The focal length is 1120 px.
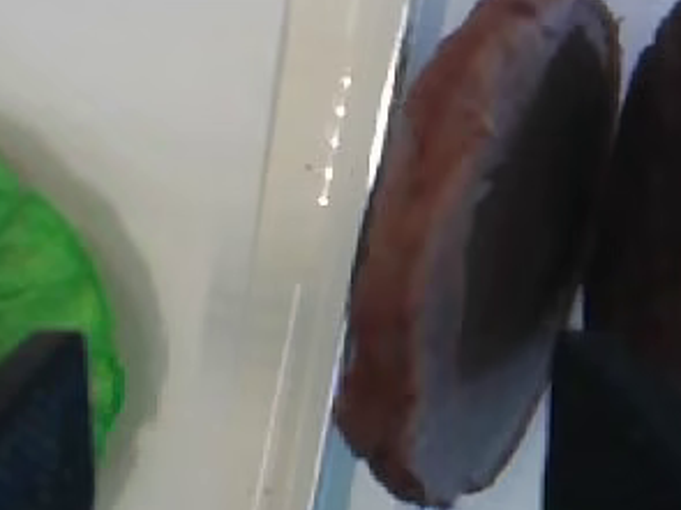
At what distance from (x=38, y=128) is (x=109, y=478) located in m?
0.078

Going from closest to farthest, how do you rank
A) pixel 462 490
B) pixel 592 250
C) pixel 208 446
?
pixel 462 490, pixel 592 250, pixel 208 446

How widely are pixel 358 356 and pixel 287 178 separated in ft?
0.266

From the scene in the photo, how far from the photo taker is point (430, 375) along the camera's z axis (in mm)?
164

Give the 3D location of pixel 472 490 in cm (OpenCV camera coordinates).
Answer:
(2.3, 4.1, 19.9)

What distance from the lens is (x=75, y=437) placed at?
114 millimetres

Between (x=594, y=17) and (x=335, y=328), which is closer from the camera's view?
(x=594, y=17)

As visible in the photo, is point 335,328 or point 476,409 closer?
point 476,409

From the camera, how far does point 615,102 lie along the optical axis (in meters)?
0.217

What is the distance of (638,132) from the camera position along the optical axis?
0.678 feet

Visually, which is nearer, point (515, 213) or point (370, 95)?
point (515, 213)

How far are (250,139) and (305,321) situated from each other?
41 mm

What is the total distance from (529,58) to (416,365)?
49 millimetres

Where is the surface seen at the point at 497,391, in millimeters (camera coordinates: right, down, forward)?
(27, 23, 197)

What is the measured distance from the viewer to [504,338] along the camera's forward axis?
0.191 metres

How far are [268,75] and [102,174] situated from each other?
0.136ft

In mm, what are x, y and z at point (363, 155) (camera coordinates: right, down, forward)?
(5, -21, 238)

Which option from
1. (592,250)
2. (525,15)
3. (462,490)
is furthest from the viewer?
(592,250)

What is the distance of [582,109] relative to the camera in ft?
0.644

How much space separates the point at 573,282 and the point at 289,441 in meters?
0.071

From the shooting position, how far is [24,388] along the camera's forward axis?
0.102m

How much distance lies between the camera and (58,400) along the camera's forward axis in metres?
0.107

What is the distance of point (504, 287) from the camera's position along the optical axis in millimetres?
183
